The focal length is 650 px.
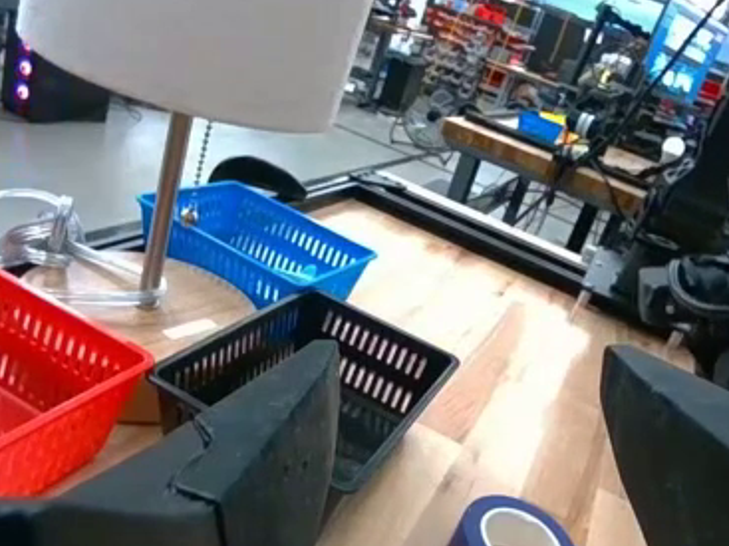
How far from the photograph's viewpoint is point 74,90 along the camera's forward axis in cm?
352.7

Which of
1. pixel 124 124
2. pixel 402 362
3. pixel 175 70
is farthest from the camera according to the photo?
pixel 124 124

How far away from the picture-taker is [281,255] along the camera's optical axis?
0.554m

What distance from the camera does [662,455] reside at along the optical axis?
3.24 inches

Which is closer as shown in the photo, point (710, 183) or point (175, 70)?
point (175, 70)

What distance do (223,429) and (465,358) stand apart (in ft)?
1.579

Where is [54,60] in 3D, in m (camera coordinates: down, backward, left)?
(-0.090, -0.282, 0.130)

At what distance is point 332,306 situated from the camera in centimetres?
43.8

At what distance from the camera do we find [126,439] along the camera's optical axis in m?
0.338

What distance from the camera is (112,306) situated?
385 mm

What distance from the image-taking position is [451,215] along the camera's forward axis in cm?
87.7

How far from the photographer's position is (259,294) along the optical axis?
0.448 metres

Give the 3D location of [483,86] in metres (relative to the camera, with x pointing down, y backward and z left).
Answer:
(-1.264, -4.300, -0.812)

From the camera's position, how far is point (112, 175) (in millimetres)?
3109

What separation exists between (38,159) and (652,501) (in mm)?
3349

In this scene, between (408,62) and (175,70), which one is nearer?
(175,70)

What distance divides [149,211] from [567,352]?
1.302ft

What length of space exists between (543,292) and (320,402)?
0.701m

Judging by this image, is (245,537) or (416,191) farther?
(416,191)

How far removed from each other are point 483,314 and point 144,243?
0.325 m

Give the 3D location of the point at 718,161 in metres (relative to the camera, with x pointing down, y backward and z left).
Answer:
(-0.115, -0.635, -0.366)

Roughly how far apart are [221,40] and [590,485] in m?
0.356

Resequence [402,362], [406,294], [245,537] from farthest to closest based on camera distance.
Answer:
[406,294] → [402,362] → [245,537]
